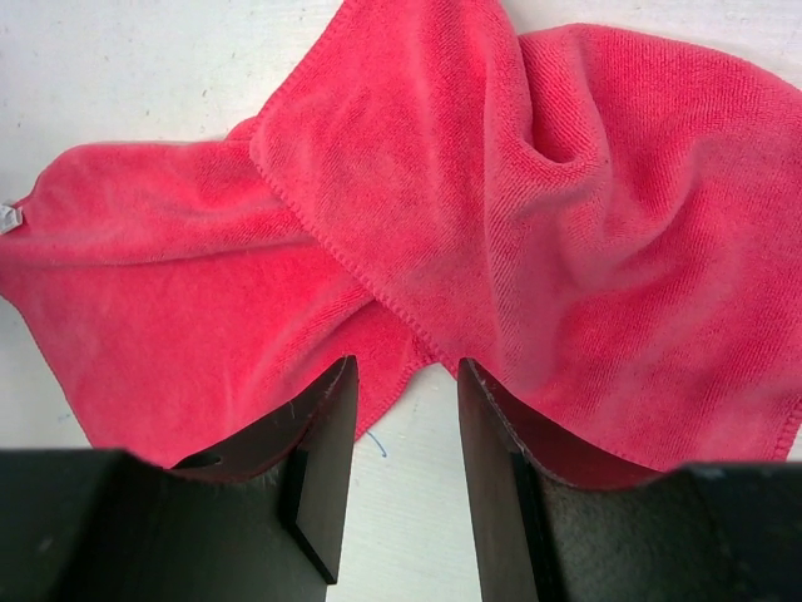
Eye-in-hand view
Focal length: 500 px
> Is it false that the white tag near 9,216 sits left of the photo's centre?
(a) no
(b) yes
a
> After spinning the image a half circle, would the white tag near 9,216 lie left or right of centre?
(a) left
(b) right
b
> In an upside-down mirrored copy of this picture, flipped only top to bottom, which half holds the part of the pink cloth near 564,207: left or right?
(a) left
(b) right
b
